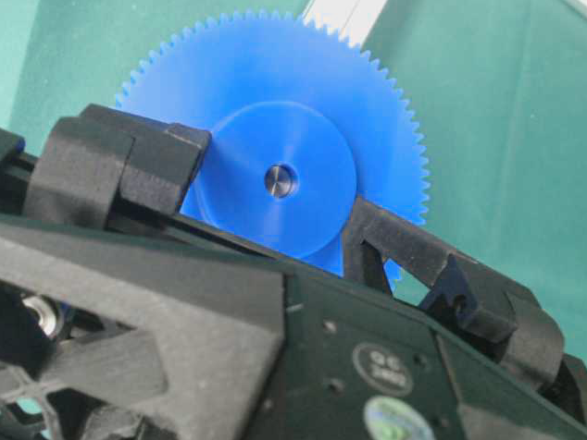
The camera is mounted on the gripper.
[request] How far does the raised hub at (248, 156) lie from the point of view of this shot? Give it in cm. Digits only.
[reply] 17.2
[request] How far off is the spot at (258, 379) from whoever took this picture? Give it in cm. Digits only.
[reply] 8.7
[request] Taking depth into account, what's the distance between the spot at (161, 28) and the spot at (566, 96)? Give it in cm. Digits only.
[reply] 22.3
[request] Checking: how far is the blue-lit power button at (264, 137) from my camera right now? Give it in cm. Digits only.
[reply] No blue-lit power button in this image
